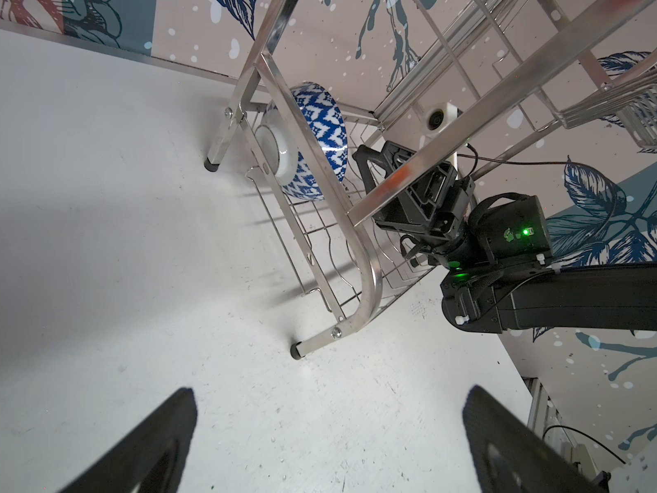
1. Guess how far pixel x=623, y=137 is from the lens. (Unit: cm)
48.1 centimeters
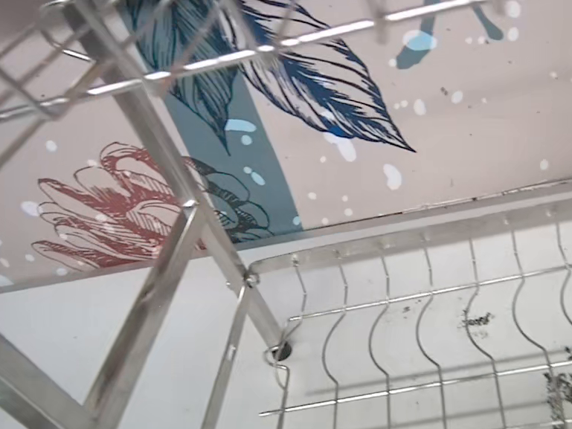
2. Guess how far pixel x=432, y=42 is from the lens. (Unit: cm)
45.9 centimeters
